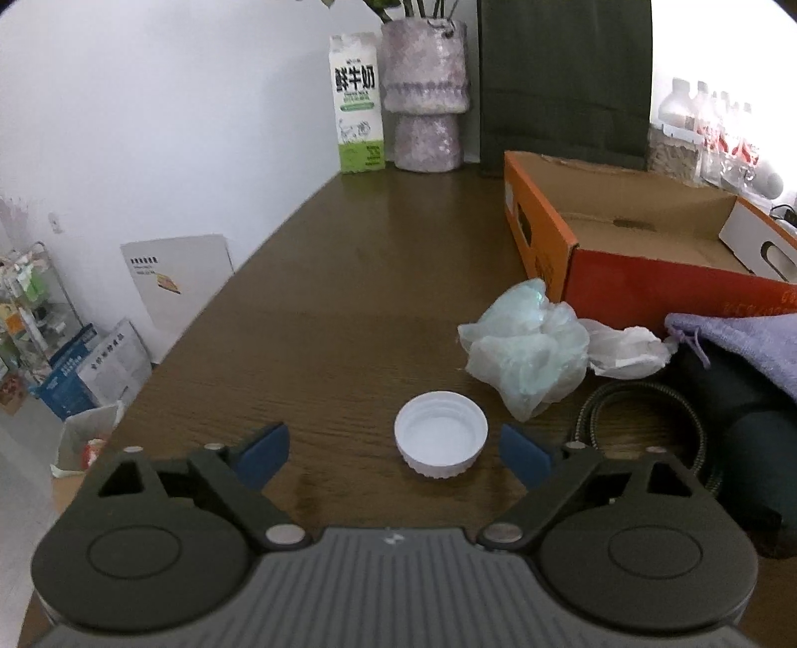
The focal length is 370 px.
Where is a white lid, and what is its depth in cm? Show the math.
Position in the image: (441, 428)
Opposite edges: (398, 413), (479, 453)
Size in pixels = √((479 - 398)² + (453 - 413)²) = 90 px
Real size ≈ 4.1 cm
Depth = focal length · real size / size in pixels = 370 · 4.1 / 90 = 16.9 cm
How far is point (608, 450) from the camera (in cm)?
15.8
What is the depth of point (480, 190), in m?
0.455
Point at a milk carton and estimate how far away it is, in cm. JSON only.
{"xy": [352, 53], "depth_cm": 43.4}
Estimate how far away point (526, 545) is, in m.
0.055
